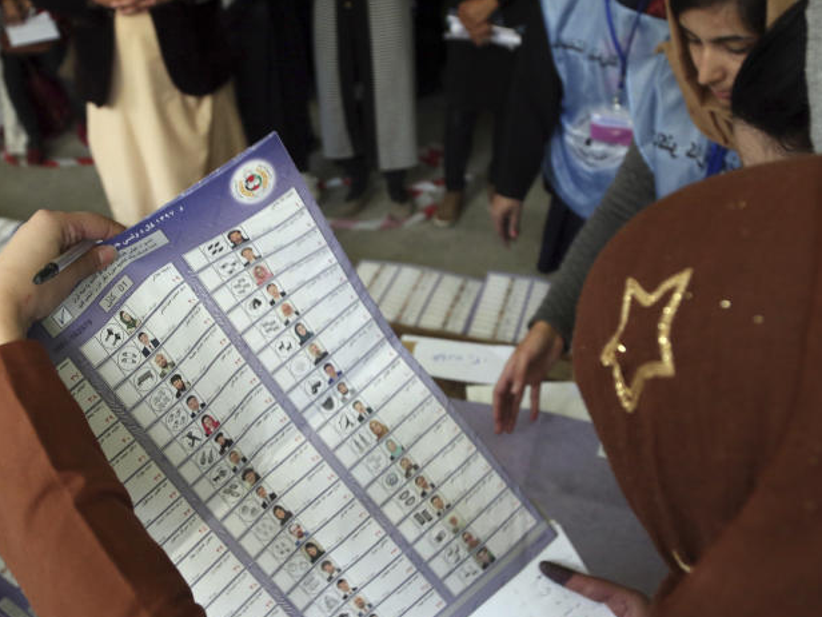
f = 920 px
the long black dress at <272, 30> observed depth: 345 centimetres
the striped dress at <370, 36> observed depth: 328 centimetres
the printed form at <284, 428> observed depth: 96 centimetres
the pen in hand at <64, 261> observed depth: 88 centimetres
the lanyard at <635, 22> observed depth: 195 centimetres
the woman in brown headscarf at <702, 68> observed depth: 144 centimetres
